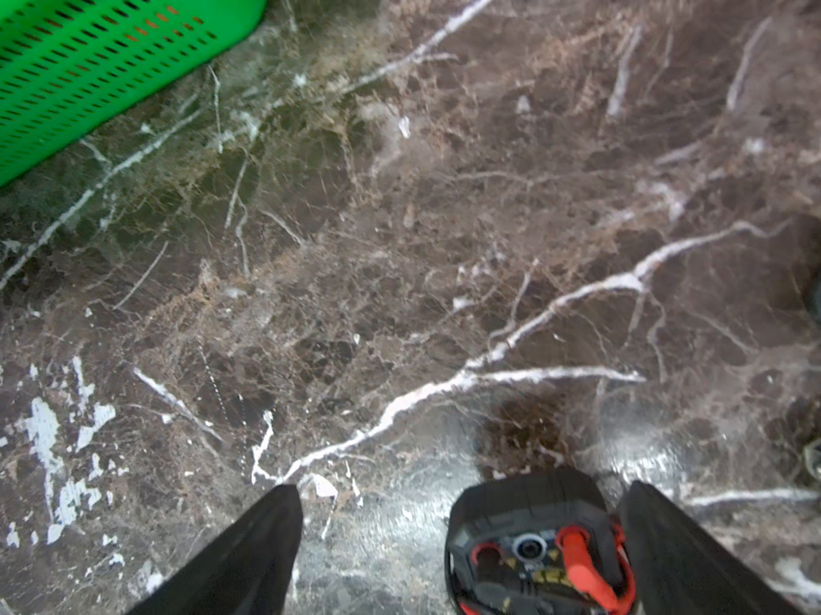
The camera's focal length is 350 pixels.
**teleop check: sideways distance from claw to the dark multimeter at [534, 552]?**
2.8 cm to the right

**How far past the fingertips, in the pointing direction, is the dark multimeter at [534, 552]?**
about 1.9 cm

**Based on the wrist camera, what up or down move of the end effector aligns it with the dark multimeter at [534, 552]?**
5.2 cm down

